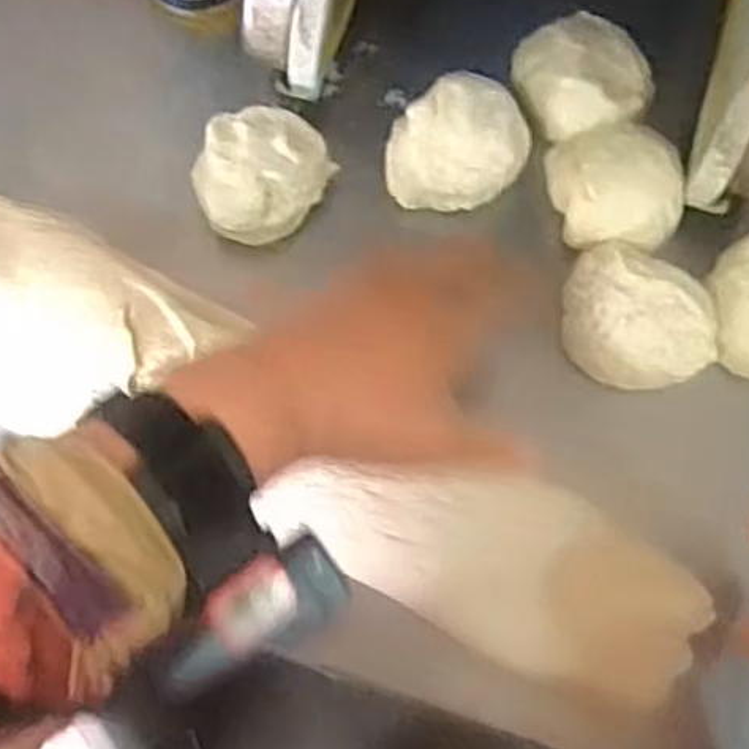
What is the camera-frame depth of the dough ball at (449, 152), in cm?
53.5
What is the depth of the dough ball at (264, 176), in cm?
53.6
